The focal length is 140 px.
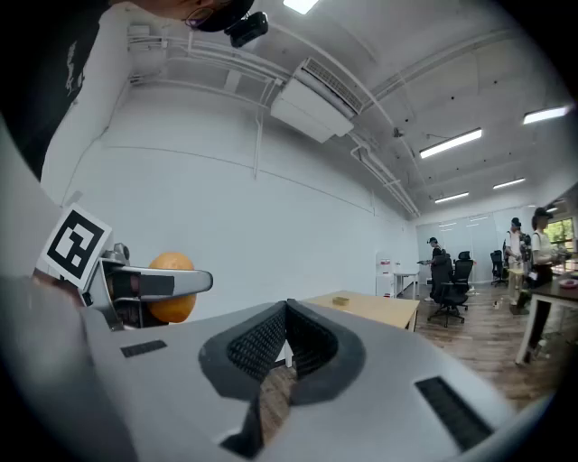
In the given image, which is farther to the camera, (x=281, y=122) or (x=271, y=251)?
(x=281, y=122)

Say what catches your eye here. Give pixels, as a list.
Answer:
- food (172, 310)

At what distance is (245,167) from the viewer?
119.8 cm

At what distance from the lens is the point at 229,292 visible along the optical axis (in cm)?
98.9

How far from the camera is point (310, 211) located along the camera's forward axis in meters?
1.56

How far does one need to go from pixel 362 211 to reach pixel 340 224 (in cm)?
76.5

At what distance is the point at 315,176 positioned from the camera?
5.576ft

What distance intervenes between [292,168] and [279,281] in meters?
1.25

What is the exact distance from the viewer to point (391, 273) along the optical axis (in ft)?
6.87

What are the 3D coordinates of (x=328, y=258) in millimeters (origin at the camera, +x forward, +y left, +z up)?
(1620, -486, -330)

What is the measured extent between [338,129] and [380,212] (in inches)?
85.38

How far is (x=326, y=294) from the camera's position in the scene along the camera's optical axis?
153.5 centimetres

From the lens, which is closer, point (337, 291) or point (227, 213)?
point (227, 213)

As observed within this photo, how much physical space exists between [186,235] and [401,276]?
185.33 inches

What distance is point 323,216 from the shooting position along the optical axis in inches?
65.79

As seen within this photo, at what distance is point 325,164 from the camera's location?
6.111 feet

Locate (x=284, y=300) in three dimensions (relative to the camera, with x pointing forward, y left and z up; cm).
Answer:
(123.6, 3.7, -66.2)

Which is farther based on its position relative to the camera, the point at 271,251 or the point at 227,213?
the point at 271,251
